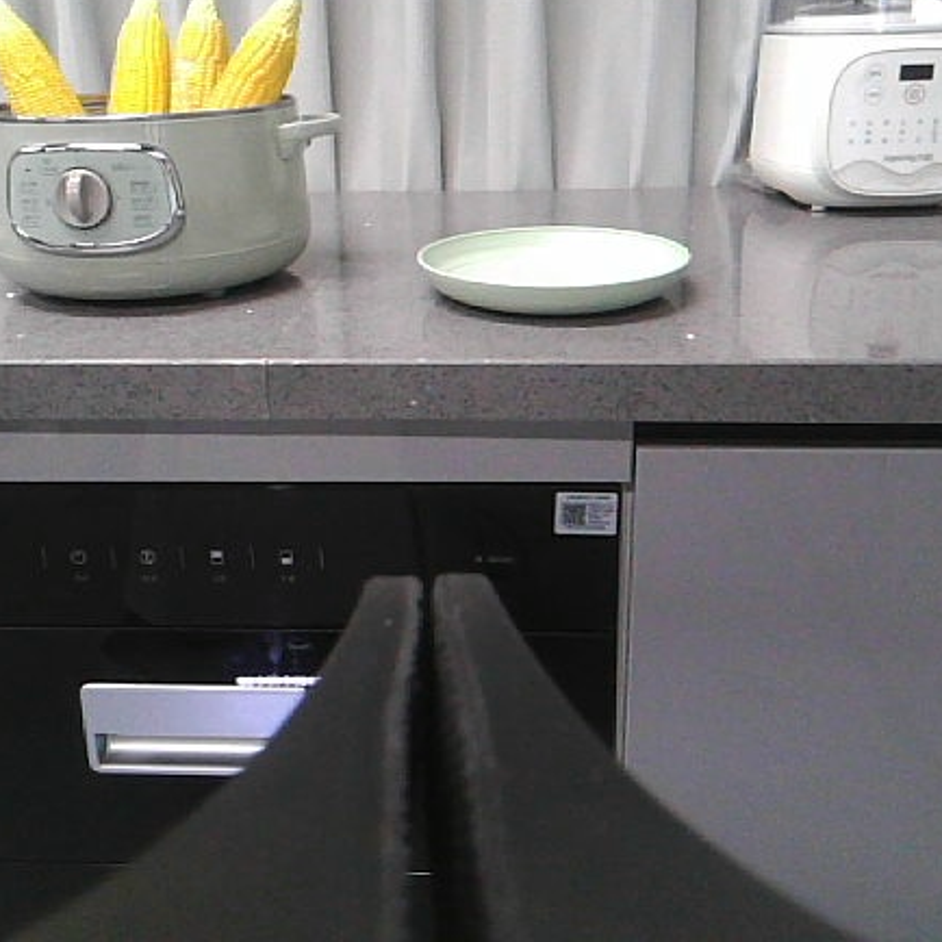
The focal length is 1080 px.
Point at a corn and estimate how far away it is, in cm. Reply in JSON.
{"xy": [144, 59], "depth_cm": 88.7}
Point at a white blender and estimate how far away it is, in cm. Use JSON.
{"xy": [875, 64], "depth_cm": 97.3}
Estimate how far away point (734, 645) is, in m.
0.713
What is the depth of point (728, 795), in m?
0.757
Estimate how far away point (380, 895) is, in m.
0.063
